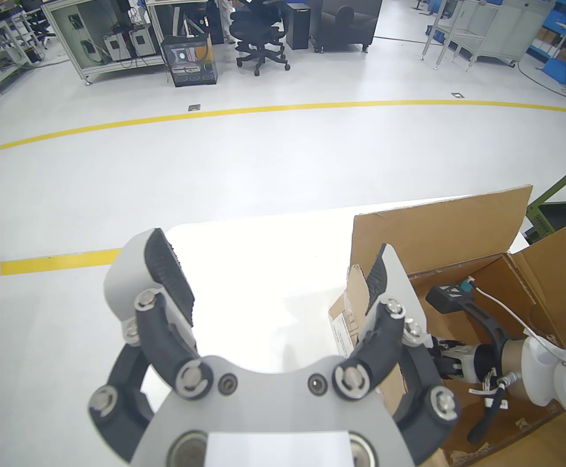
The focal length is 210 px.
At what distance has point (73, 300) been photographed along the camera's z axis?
41.64 inches

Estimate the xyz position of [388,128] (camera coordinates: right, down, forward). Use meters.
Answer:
(1.028, -0.985, 1.869)

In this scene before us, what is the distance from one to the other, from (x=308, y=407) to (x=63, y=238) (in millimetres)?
1813

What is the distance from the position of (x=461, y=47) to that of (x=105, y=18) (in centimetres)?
488.6

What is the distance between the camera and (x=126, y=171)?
5.159 feet

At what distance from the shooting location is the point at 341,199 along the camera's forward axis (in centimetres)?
142.4

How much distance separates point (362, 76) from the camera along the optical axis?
2.43 meters

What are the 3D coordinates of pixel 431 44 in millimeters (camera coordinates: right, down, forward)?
(2616, -3204, 3192)

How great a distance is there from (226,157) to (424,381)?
1.77m

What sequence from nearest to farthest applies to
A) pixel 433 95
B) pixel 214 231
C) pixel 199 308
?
pixel 199 308 → pixel 214 231 → pixel 433 95

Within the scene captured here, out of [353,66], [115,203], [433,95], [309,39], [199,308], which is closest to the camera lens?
[199,308]

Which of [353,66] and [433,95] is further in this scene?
[353,66]

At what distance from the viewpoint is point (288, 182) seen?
1506mm

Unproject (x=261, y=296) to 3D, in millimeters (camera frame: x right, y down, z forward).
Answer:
(-30, 136, 472)

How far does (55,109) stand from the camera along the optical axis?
6.972ft

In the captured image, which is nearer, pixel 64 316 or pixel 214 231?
pixel 214 231

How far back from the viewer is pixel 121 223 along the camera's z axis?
1.32m

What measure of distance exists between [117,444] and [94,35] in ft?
12.45

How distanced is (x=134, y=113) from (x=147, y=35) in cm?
107.9

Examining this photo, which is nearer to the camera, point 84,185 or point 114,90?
point 84,185

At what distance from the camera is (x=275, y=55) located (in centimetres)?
252.2

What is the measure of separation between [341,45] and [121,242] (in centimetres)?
383.7

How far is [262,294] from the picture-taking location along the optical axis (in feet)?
1.56
